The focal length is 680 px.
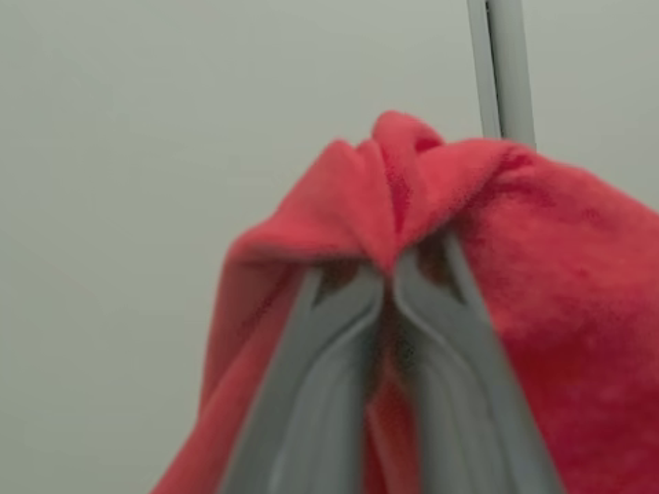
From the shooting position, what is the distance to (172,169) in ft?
2.061

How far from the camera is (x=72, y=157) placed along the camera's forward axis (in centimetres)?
59.3

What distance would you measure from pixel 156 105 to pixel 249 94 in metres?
0.086

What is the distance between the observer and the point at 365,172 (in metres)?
0.095

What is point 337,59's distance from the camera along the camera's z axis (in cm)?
67.0

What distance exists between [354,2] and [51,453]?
1.650 ft

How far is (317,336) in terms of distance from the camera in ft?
0.257

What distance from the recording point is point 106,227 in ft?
2.022

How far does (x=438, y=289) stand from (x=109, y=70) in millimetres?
570

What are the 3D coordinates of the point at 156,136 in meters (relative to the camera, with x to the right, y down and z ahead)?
(-0.155, -0.100, 0.617)

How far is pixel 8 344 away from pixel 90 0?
0.297 m

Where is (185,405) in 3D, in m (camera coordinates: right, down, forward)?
(-0.133, 0.147, 0.676)

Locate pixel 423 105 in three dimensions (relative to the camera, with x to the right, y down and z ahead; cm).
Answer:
(10.2, -15.5, 71.6)

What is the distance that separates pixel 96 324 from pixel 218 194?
0.504 ft

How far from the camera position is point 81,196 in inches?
23.72

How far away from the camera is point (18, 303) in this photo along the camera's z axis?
23.65 inches

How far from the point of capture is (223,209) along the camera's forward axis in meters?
0.655
